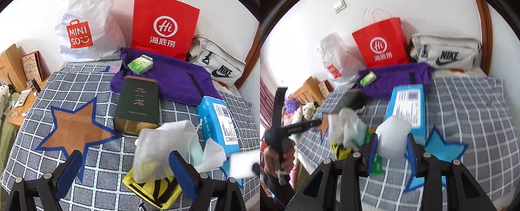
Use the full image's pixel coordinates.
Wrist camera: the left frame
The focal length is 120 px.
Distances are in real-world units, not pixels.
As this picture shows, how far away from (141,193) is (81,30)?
1.400ft

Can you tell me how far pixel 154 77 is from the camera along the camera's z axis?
0.358 meters

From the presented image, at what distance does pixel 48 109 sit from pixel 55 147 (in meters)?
0.111

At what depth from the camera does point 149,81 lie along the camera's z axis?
25.6 cm

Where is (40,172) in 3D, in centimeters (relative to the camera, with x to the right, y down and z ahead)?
(-18.5, 13.2, 15.5)

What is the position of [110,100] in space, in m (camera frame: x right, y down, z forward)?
(-0.048, -0.012, 0.284)

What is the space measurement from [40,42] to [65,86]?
460 mm

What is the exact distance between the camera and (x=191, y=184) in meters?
0.058

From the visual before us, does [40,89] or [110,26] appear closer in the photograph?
[110,26]

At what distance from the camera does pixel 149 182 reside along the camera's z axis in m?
0.161

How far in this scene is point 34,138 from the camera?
0.643 ft

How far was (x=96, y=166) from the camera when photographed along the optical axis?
18.6 cm

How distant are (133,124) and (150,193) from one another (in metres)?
0.128

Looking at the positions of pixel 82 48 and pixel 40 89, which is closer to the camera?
pixel 82 48

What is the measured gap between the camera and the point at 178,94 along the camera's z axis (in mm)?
285

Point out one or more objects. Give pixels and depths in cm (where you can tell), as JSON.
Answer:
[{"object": "red paper bag", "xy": [163, 26], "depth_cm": 32.9}, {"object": "dark green tin", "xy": [137, 104], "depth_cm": 21.1}, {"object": "wooden bedside shelf", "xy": [23, 110]}, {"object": "yellow pouch", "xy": [152, 190], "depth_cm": 15.3}, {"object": "purple towel", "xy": [176, 79], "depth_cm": 37.1}, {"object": "translucent drawstring bag", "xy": [157, 149], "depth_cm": 15.4}]

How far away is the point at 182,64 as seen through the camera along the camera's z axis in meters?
0.417

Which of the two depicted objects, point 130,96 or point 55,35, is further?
point 55,35
